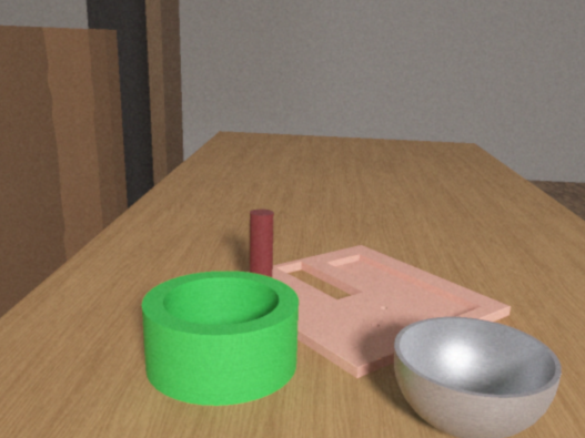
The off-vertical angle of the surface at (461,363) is 35 degrees.
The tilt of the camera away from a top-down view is 73 degrees.
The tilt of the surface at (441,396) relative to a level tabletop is 87 degrees.
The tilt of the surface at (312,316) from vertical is 90 degrees.
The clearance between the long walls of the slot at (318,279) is 30 mm.
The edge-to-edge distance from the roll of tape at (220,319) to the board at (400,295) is 12 mm.
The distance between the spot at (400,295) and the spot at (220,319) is 171 mm.
